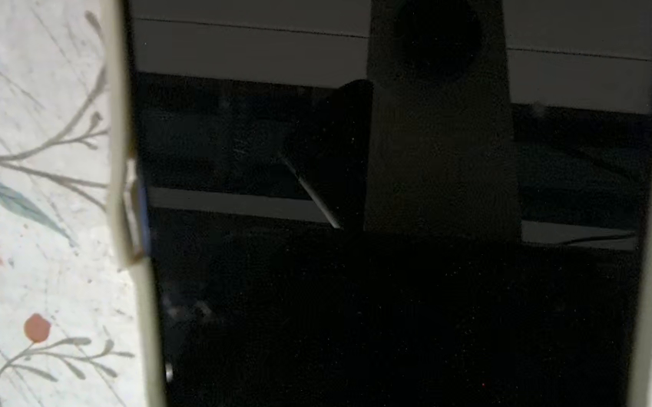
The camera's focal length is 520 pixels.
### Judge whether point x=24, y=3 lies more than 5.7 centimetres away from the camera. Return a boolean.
true

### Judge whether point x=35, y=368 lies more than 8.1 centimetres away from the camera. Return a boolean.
true

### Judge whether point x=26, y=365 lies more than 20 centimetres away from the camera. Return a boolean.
false

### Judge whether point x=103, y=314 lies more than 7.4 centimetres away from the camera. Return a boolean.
true

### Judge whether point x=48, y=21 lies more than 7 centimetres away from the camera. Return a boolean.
true

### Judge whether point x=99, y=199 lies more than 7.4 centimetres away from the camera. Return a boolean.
true

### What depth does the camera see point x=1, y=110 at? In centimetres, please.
Maybe 13.1 centimetres.

